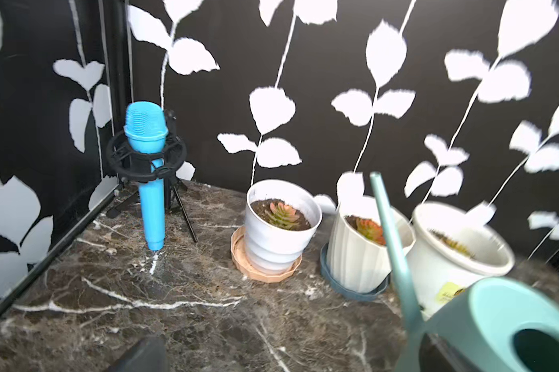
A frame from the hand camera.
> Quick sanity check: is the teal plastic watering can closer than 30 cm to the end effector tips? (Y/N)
Y
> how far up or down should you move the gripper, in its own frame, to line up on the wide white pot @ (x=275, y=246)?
down by 16.7 cm
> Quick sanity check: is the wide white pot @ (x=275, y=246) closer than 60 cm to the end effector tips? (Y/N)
Y
